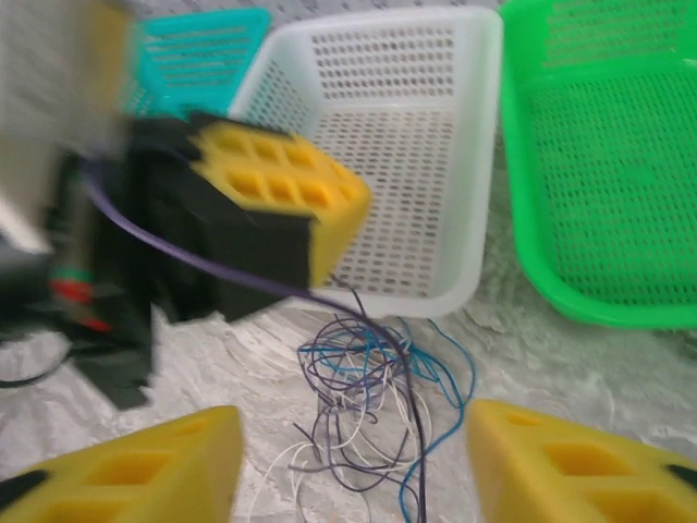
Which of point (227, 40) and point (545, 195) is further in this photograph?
point (227, 40)

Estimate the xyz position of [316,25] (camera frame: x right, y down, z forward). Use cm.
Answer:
(-3.9, -27.5, 49.1)

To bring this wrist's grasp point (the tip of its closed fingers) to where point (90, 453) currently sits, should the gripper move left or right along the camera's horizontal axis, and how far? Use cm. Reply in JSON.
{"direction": "left", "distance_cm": 4.4}

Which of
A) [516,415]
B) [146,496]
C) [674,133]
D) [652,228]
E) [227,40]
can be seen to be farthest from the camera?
[227,40]

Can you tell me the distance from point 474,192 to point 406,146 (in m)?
0.190

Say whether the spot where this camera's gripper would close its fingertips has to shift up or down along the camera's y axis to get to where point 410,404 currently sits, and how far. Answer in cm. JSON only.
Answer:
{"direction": "down", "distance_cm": 8.7}

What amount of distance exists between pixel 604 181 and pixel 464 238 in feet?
0.662

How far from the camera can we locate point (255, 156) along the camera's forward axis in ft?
0.467

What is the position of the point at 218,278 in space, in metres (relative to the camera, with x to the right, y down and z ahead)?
(-0.042, 0.005, 0.136)

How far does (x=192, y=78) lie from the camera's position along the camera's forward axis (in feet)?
2.060

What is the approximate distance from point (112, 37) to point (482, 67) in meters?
0.402

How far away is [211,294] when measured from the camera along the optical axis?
15.4 centimetres

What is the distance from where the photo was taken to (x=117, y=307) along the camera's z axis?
0.334 feet

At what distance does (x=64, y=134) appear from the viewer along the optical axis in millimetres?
87

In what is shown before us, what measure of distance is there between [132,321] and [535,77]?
0.524 meters

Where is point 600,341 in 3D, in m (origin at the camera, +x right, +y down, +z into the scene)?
(0.210, 0.067, 0.353)

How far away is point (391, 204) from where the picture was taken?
460 mm

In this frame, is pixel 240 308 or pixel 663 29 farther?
pixel 663 29

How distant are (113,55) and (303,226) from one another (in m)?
0.065

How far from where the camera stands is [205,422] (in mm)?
81

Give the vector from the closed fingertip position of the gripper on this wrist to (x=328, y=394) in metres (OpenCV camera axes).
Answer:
(-0.021, 0.085, 0.290)

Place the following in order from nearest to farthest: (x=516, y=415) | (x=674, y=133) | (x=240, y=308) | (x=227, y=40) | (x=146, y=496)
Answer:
(x=146, y=496), (x=516, y=415), (x=240, y=308), (x=674, y=133), (x=227, y=40)

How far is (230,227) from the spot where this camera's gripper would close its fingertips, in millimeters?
62

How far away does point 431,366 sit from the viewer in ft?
1.230

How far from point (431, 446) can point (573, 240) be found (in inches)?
8.96

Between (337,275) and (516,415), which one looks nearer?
(516,415)

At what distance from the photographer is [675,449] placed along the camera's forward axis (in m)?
0.307
